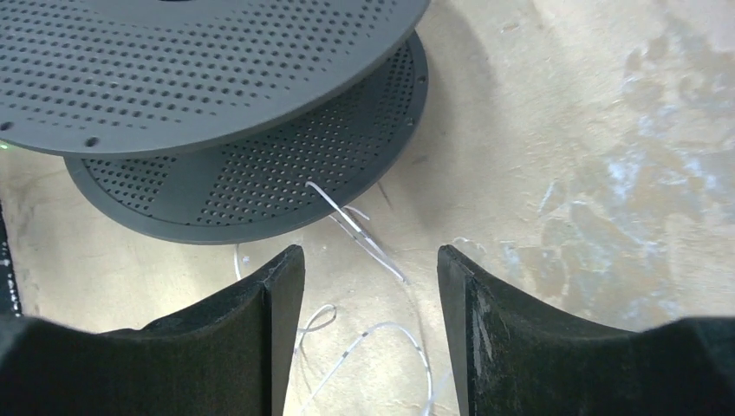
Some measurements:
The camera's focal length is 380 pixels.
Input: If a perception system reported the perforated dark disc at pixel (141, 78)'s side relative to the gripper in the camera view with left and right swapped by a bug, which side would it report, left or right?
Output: Right
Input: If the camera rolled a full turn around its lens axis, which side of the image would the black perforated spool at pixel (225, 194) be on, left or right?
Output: Left
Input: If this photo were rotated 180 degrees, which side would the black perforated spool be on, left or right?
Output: Right
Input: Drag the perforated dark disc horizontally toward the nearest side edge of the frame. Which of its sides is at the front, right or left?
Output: Left
